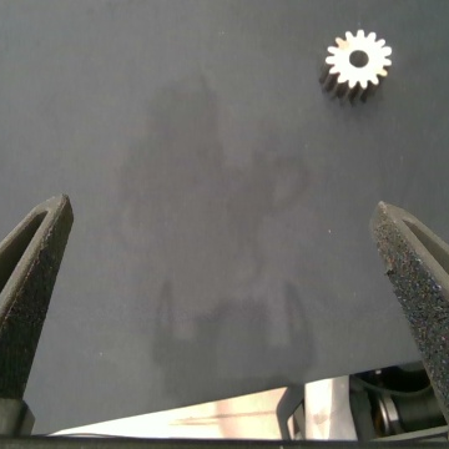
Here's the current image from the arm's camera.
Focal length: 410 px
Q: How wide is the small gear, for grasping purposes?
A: Around 4.8 centimetres across.
